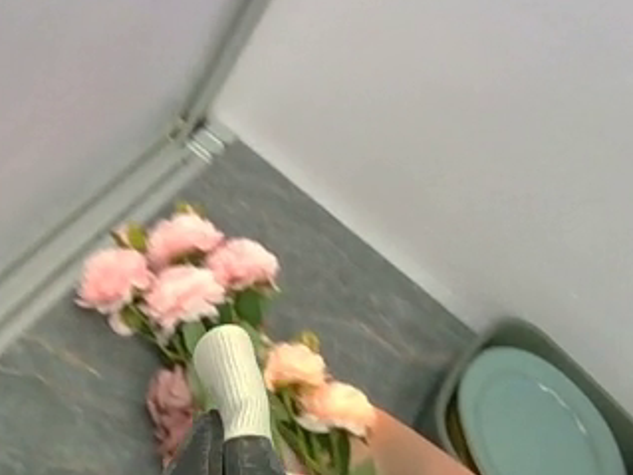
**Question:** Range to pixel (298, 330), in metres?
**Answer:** 0.781 m

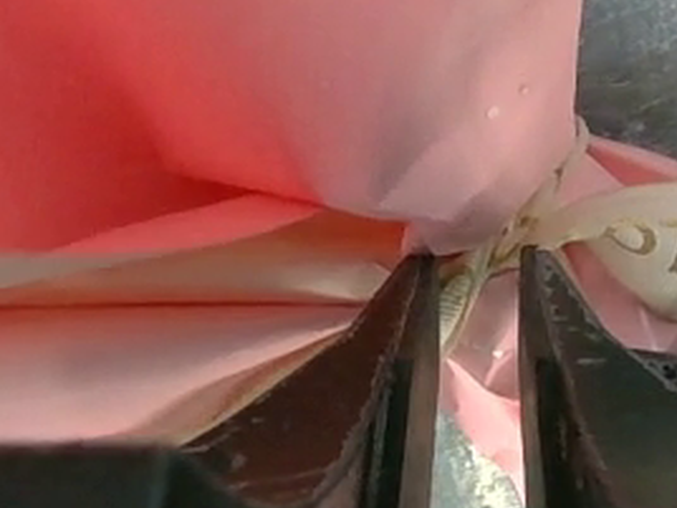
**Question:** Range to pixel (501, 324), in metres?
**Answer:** 0.163 m

